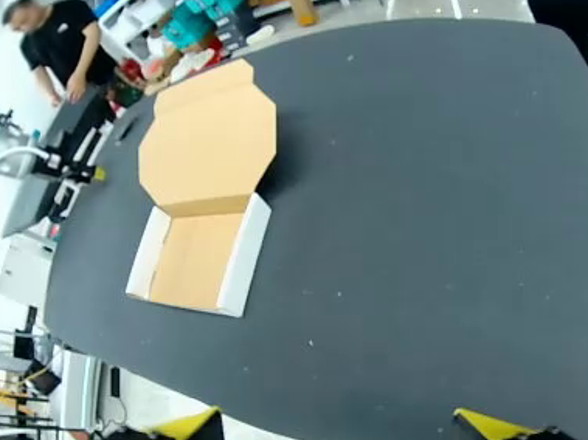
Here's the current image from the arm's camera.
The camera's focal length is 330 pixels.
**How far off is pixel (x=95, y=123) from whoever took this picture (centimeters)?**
137.8 cm

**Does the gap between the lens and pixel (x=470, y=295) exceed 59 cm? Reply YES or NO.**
NO

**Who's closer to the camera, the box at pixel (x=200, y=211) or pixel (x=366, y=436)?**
pixel (x=366, y=436)

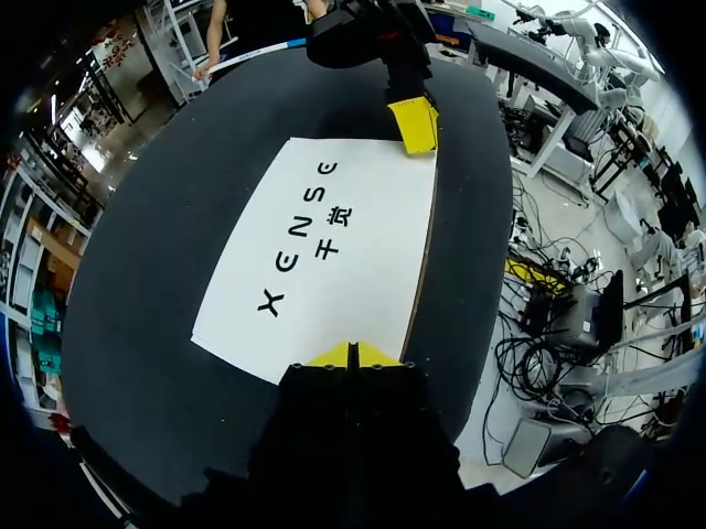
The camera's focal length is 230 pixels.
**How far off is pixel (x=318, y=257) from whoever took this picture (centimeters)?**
13.4 cm

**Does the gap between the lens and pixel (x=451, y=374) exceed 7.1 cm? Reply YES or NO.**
YES

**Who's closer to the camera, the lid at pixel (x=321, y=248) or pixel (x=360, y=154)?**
the lid at pixel (x=321, y=248)

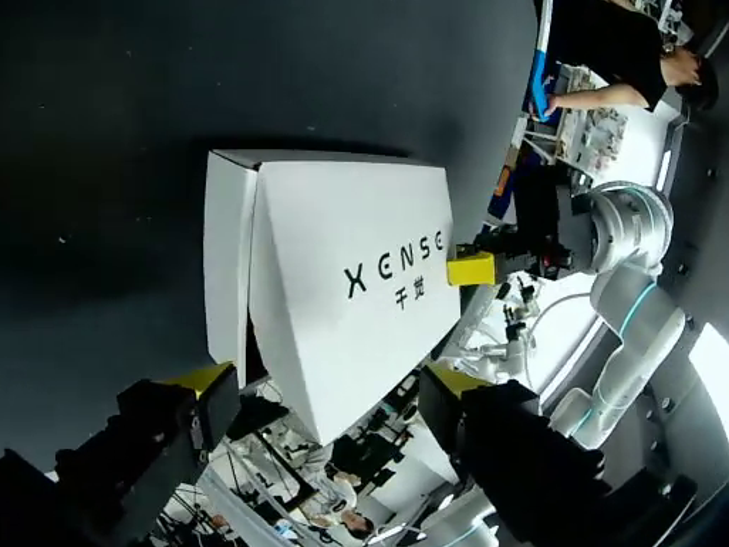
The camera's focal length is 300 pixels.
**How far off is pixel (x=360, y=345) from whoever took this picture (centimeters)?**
15.6 cm

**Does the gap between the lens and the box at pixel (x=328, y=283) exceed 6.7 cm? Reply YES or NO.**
YES

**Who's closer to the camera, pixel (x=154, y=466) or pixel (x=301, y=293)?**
pixel (x=154, y=466)

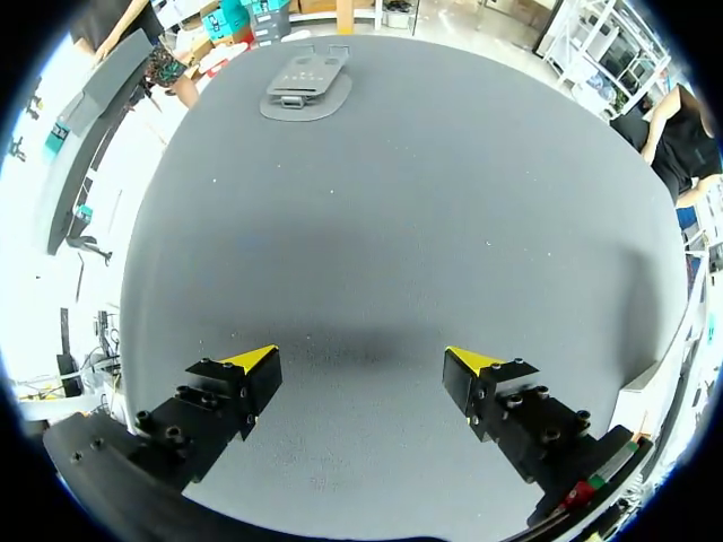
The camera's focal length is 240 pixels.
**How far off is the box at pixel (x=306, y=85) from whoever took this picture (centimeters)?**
15.9 cm

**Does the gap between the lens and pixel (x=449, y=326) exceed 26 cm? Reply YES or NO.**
NO

